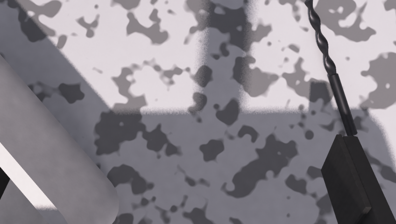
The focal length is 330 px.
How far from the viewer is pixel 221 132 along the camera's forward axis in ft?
0.393

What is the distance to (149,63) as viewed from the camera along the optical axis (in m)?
0.121

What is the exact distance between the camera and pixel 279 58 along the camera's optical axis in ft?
0.397

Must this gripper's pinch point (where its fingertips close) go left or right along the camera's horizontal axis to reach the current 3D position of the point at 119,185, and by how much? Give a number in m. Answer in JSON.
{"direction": "left", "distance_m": 0.019}

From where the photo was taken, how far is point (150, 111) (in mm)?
120

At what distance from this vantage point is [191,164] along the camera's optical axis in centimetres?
11.9

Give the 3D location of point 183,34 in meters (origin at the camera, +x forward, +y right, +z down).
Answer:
(0.121, -0.005, -0.029)

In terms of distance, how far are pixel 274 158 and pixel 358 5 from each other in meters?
0.065

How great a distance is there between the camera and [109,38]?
121mm

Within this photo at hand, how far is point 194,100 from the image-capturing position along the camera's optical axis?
12.0 centimetres

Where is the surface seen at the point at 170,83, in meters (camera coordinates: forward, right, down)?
(0.120, -0.010, -0.010)

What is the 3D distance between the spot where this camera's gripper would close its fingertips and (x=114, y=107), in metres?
0.037

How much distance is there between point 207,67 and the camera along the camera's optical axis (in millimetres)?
121

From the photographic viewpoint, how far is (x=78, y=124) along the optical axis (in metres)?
0.120

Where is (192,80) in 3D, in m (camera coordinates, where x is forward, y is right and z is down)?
(0.120, -0.002, -0.012)

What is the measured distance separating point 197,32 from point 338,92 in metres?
0.055

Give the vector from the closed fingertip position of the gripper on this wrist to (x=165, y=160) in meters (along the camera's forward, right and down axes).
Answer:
(0.026, -0.002, 0.006)

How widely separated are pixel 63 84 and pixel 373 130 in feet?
0.377

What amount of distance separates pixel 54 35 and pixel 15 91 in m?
0.027

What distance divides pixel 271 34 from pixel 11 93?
9.1cm

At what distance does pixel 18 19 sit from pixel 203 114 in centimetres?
7.7
